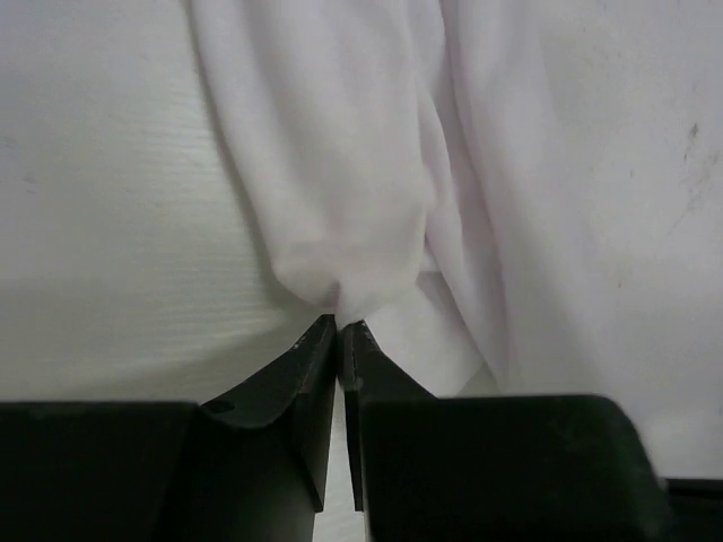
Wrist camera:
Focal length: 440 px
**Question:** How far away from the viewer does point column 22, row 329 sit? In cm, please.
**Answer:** about 12.2 cm

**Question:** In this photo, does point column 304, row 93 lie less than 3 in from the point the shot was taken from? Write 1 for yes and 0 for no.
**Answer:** 0

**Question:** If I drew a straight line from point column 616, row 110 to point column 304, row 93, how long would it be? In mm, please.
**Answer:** about 185 mm

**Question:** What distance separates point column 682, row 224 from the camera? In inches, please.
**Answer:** about 11.0 in

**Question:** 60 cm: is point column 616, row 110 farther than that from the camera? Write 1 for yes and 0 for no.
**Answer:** 0

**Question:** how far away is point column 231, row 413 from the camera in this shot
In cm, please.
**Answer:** about 7.0 cm

